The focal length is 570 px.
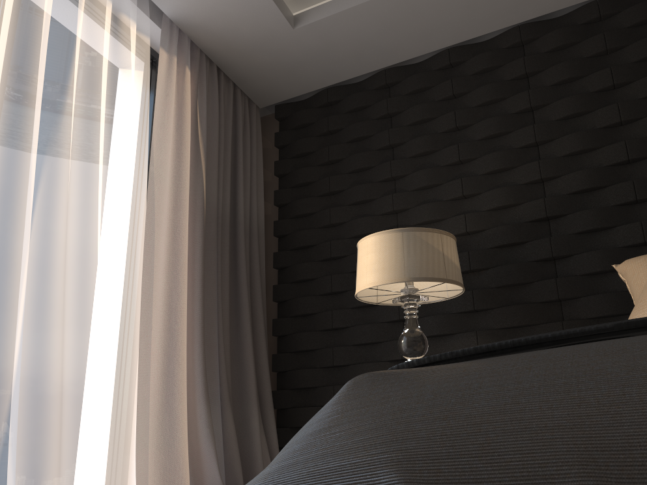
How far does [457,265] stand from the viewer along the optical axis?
7.58 feet

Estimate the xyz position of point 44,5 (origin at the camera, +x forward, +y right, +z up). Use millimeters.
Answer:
(2248, -1031, 884)

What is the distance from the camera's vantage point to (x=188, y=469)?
2.51 metres

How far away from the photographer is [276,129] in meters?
3.82

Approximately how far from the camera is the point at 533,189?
8.98ft

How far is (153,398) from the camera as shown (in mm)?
2531

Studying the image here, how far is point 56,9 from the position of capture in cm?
238

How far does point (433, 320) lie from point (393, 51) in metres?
1.54

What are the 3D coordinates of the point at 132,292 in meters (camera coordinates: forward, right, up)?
(2.53, -0.80, -0.21)

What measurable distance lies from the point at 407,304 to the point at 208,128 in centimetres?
156

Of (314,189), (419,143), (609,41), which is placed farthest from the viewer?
(314,189)

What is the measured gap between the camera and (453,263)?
229cm

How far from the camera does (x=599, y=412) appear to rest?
47 cm

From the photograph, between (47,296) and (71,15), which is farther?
(71,15)

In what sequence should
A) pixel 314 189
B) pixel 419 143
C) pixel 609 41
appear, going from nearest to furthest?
1. pixel 609 41
2. pixel 419 143
3. pixel 314 189

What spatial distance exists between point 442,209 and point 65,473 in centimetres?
199

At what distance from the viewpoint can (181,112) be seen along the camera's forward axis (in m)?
2.98

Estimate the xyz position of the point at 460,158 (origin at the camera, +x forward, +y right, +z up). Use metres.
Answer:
(2.95, 0.72, 0.44)

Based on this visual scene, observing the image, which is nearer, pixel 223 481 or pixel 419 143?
pixel 223 481

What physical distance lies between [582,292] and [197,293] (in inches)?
69.8

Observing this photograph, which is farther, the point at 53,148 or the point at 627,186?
the point at 627,186

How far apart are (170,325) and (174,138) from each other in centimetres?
93

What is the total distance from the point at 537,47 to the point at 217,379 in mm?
2341
